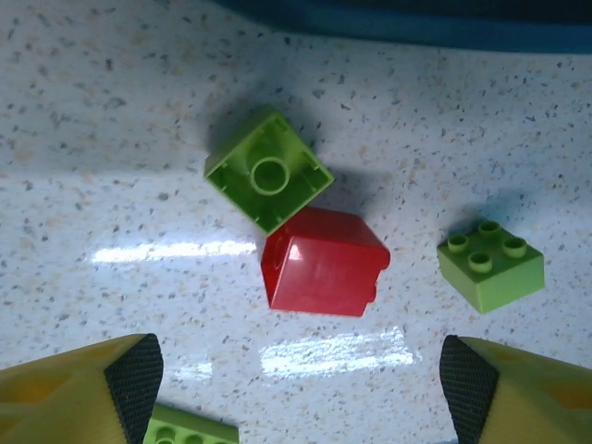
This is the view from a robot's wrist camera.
Which appears later when sweeping across the photo from left to right, the studs-up green brick seen at column 490, row 264 or the tipped red brick seen at column 324, row 262?
A. the studs-up green brick
B. the tipped red brick
A. the studs-up green brick

To centre the studs-up green brick seen at column 490, row 264 by trimming the frame, which side should I trim, left or right?
A. right
B. left
B. left

